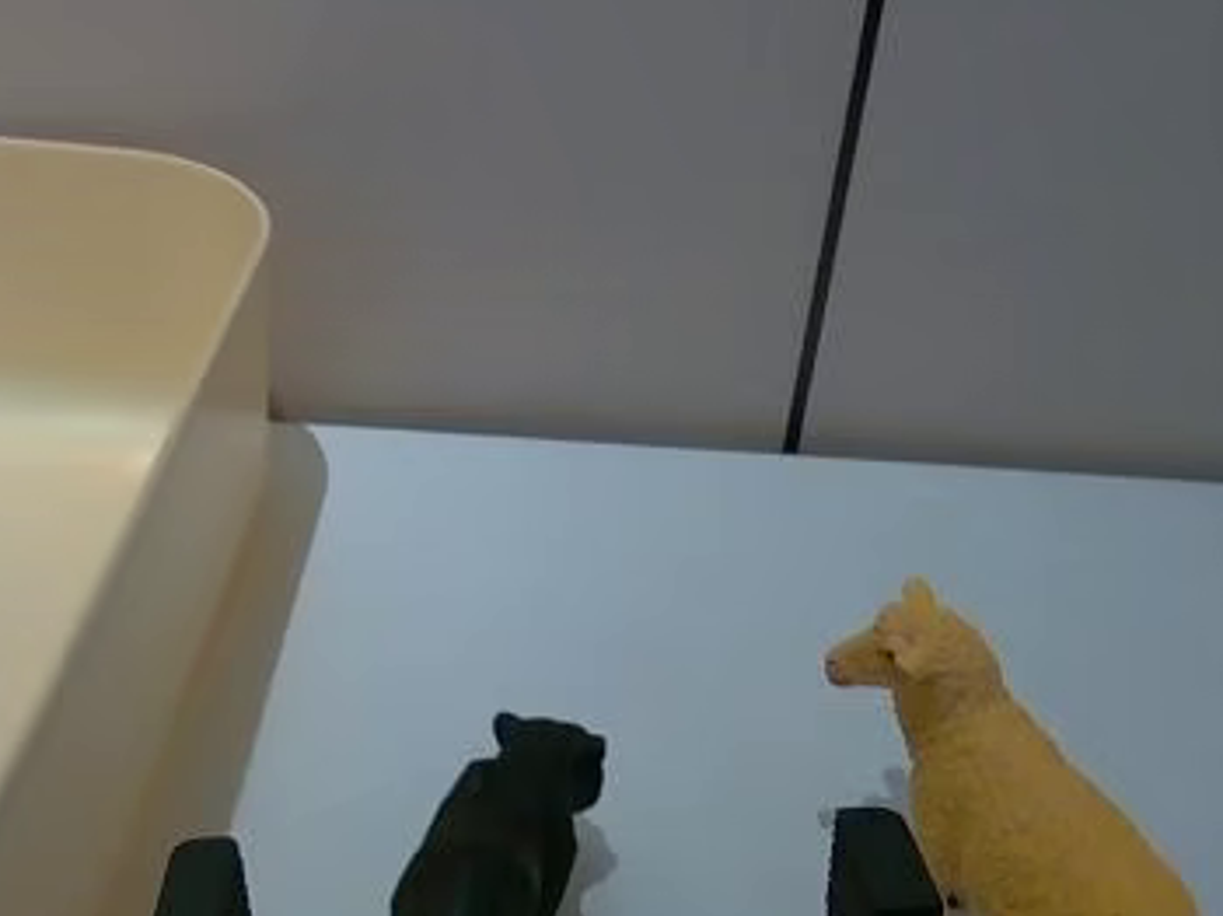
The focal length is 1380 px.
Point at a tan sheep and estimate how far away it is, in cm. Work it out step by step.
Pixel: (1025, 844)
Edges: (962, 900), (1105, 800)
Size in pixels = √((1105 - 962)² + (900 - 800)²) = 174 px
Physical size ≈ 3.0 cm
Depth = focal length · physical size / size in pixels = 1380 · 3.0 / 174 = 23.8 cm
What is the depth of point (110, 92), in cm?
36.4
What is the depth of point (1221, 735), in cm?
34.0
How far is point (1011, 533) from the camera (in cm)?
39.5
